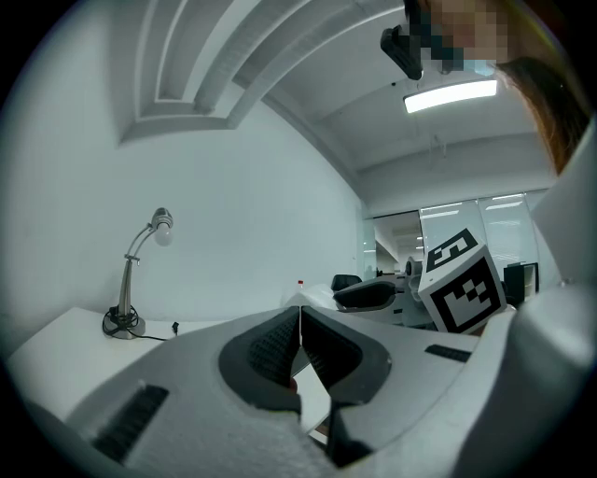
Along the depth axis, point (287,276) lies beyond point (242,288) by 9.5 inches.
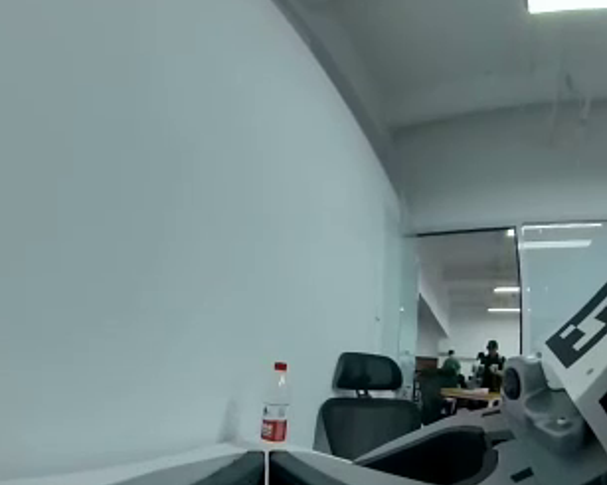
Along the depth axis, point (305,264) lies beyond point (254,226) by 8.9 inches.
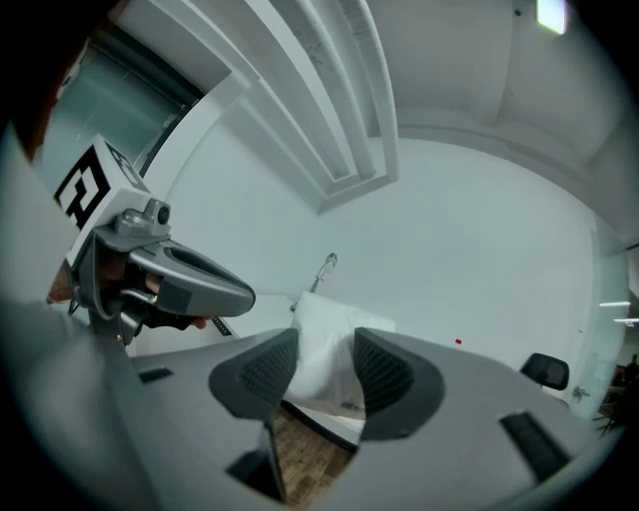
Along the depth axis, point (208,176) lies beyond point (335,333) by 16.6 inches.
